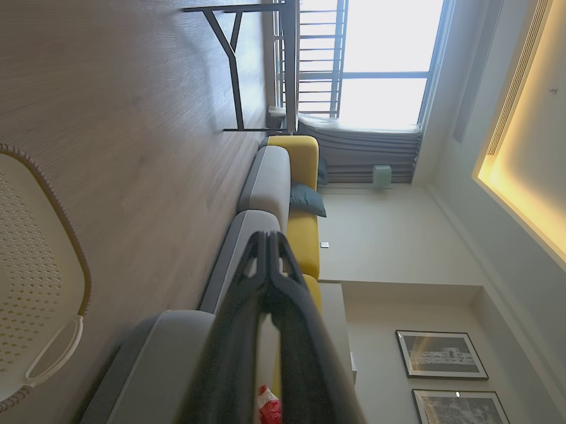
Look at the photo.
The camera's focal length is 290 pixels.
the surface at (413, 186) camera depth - 387.4 centimetres
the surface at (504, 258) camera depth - 246.0 centimetres
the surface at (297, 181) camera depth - 314.9 centimetres
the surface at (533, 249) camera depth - 215.9 centimetres
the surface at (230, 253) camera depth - 156.3 centimetres
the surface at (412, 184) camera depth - 388.8 centimetres
